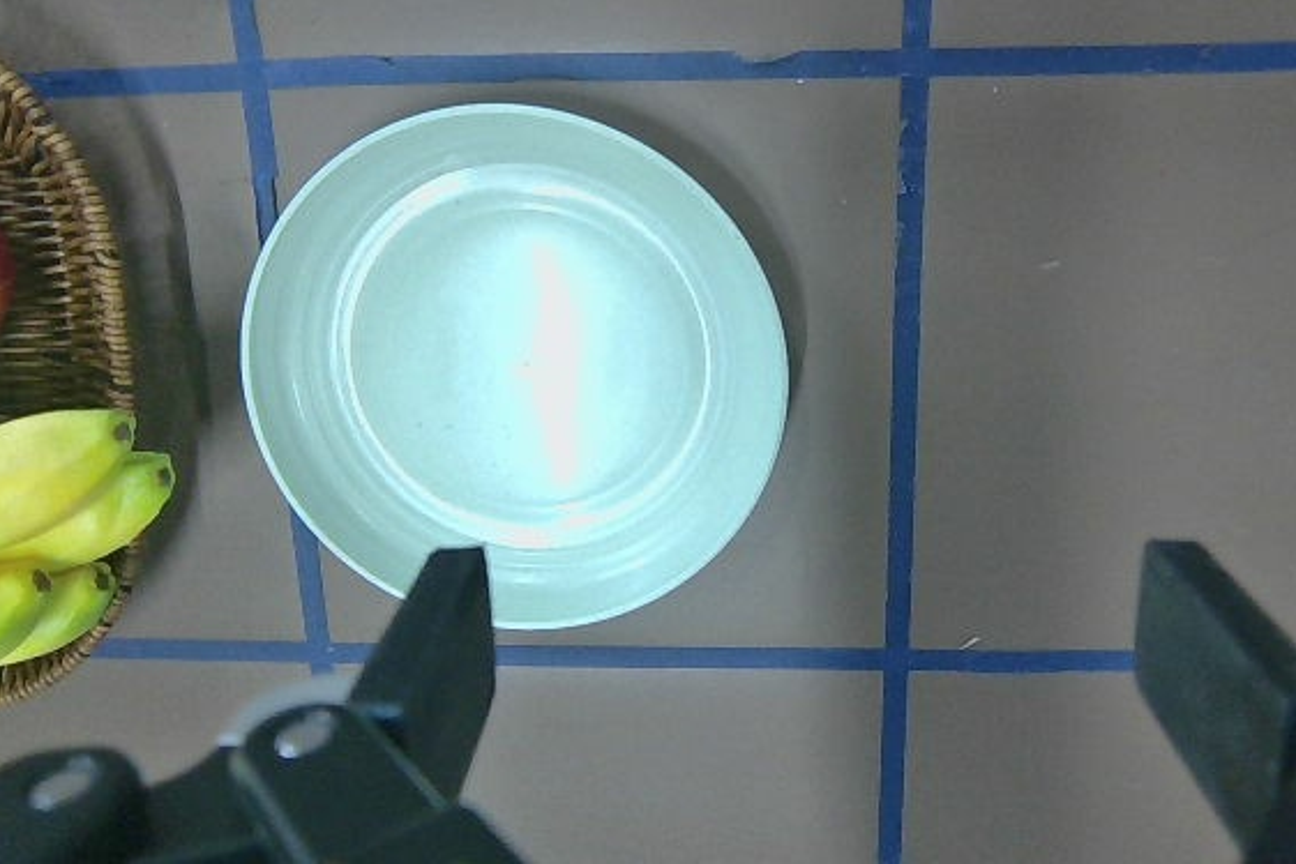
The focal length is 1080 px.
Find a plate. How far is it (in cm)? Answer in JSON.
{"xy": [515, 332], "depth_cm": 40.7}
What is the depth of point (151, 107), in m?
0.40
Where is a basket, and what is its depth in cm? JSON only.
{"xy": [58, 355], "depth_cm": 41.6}
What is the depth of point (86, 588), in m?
0.38
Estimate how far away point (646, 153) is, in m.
0.37
